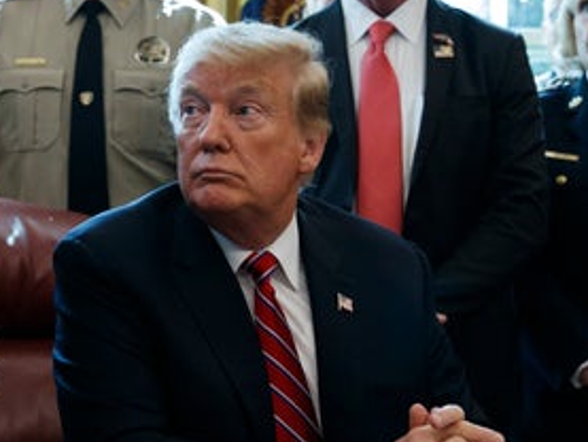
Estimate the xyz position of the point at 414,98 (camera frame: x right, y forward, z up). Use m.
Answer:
(0.24, 3.16, 0.25)

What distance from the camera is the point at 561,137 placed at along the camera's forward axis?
3425 mm

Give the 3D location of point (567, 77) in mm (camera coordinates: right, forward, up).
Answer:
(630, 3617, 332)

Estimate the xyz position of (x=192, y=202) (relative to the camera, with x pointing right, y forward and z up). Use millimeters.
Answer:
(-147, 2221, 26)

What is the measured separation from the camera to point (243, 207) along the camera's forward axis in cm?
220

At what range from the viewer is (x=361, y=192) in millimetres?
3093

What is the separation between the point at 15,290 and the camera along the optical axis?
2.80 meters

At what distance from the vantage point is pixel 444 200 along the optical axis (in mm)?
3077

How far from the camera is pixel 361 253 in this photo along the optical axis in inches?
90.4

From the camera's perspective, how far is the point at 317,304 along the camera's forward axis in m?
2.18

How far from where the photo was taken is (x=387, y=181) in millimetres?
3086

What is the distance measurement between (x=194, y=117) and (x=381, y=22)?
102 cm

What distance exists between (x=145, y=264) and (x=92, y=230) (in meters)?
0.10

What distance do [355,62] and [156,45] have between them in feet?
2.30

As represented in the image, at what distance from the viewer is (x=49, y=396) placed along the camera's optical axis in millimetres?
2768
